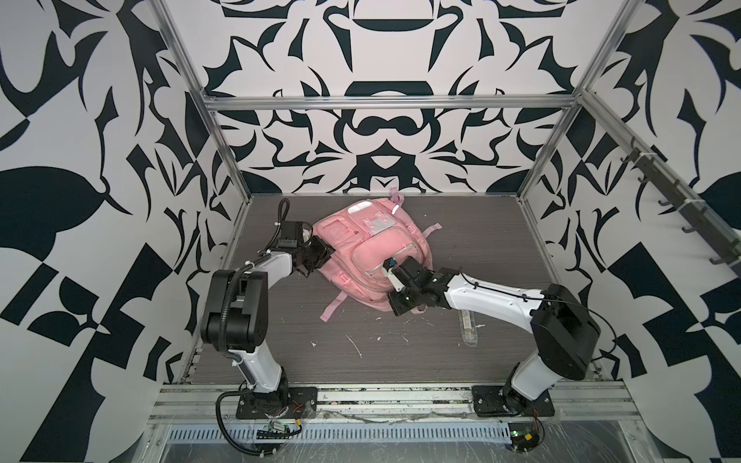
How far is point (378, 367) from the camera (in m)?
0.820
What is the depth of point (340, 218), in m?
1.050
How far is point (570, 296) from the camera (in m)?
0.482
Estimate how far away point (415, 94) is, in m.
0.960
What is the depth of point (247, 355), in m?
0.520
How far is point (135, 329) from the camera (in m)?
0.710
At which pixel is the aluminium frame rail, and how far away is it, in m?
(181, 404), 0.766 m
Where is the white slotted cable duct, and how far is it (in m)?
(244, 435), 0.713 m
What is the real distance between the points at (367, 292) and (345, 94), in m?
0.638
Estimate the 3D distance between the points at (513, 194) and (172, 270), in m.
1.301
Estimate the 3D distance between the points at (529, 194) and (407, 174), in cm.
53.8
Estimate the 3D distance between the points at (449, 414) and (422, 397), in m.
0.074
